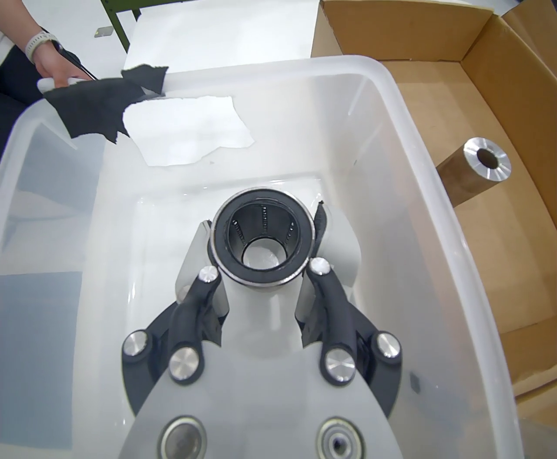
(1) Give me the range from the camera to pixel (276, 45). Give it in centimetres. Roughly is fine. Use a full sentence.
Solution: Looking through the camera, pixel (276, 45) is about 26 cm away.
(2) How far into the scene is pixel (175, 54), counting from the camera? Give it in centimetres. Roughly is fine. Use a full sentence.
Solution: Pixel (175, 54) lies at roughly 26 cm from the camera.
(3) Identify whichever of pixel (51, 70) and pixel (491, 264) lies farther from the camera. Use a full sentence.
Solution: Given pixel (51, 70) and pixel (491, 264), the farther one from the lens is pixel (51, 70).
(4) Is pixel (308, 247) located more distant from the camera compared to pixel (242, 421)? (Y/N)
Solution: Y
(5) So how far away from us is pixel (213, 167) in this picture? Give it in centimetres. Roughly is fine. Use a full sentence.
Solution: Seen from the camera, pixel (213, 167) lies at a depth of 17 cm.
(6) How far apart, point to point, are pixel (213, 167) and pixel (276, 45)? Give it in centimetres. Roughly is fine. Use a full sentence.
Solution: Going straight from pixel (213, 167) to pixel (276, 45) covers 22 cm.
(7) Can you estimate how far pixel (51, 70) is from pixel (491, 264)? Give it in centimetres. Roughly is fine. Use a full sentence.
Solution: As the crow flies, pixel (491, 264) to pixel (51, 70) is 68 cm.
